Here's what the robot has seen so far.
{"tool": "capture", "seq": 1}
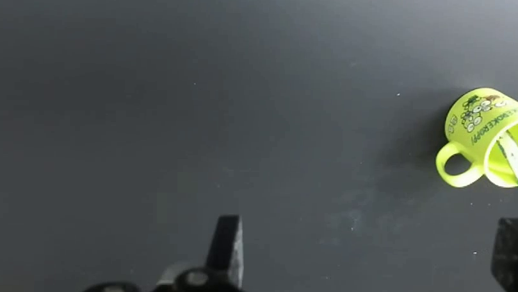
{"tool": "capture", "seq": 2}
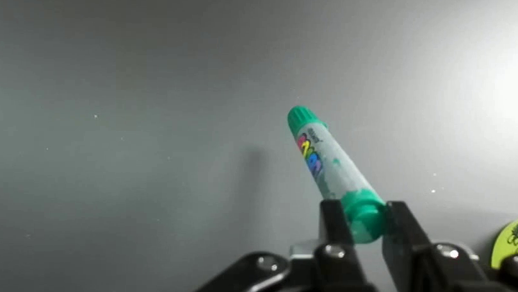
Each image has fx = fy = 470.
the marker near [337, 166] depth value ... 7.9 inches
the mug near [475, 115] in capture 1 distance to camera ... 21.0 inches
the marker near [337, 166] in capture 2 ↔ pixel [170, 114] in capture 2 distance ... 5.9 inches
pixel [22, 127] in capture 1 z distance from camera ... 20.2 inches
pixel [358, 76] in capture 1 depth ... 21.3 inches
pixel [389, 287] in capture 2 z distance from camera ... 12.2 inches
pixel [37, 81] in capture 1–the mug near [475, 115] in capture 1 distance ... 18.7 inches
